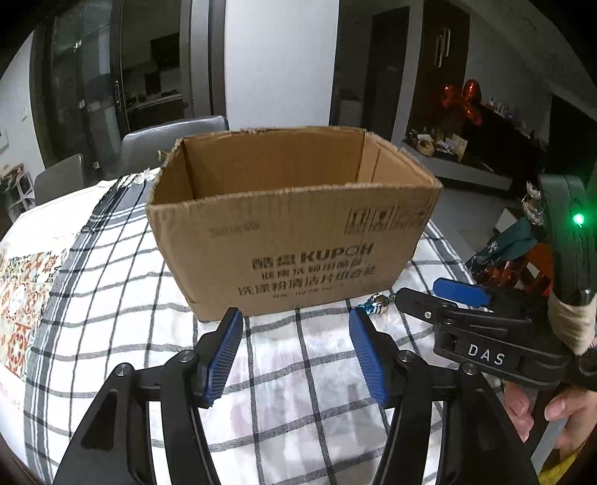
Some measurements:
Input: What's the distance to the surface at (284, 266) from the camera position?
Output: 18.5 centimetres or so.
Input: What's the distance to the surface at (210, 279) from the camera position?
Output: 17.7 centimetres or so.
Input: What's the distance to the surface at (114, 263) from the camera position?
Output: 27.9 centimetres or so.
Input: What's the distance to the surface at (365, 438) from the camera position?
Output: 15.0 centimetres or so.
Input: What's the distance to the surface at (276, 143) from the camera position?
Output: 24.7 centimetres or so.
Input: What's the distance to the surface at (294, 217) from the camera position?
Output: 15.0 centimetres or so.
